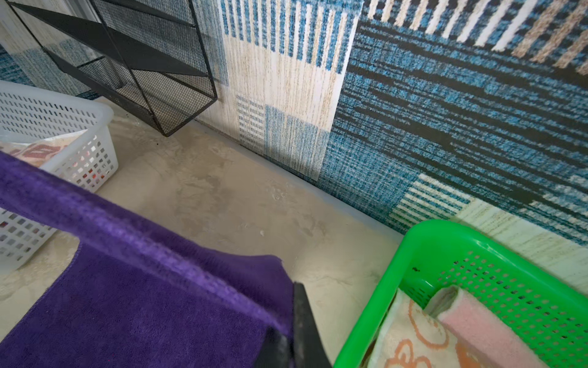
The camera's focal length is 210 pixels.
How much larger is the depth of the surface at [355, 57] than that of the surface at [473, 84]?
4.3 cm

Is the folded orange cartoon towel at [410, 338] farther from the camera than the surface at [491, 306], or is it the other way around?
the surface at [491, 306]

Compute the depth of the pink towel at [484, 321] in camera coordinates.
24.1 cm

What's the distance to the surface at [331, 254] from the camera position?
31.8 cm

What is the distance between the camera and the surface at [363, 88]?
26.4 cm

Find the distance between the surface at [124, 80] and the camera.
54.7 cm

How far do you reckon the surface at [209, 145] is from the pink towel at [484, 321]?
50.1 cm

